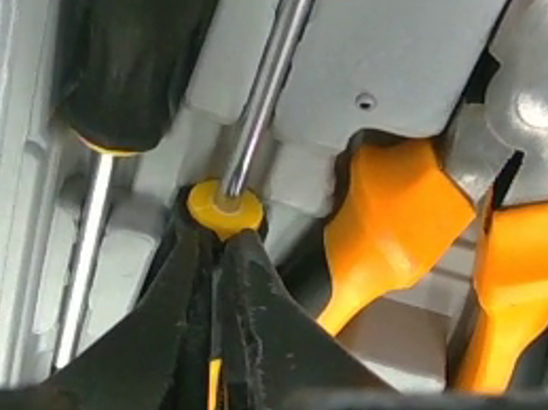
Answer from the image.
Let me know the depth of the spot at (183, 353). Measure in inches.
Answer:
4
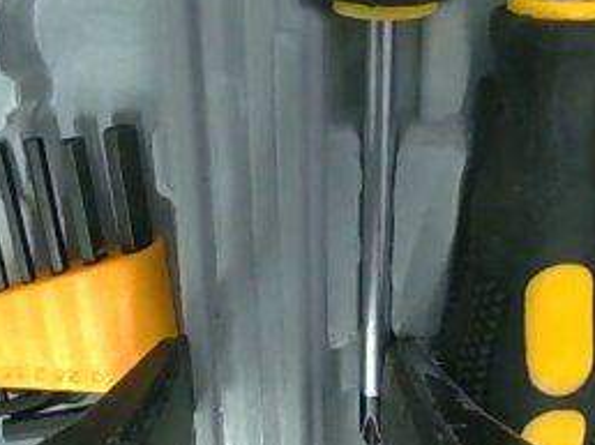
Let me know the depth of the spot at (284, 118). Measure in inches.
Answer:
5
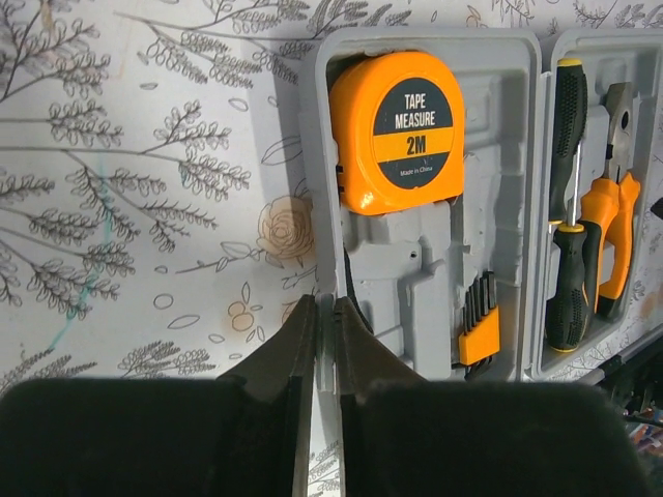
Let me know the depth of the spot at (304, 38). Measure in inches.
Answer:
6
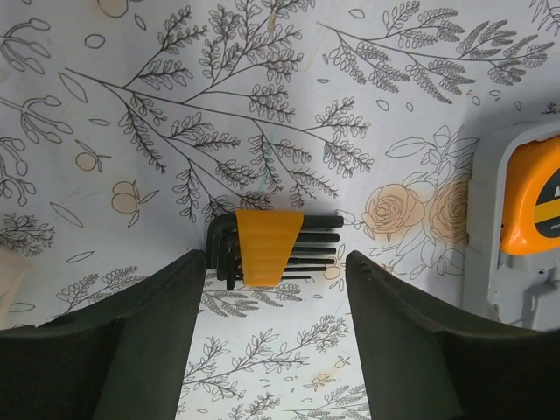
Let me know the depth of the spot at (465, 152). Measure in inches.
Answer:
6
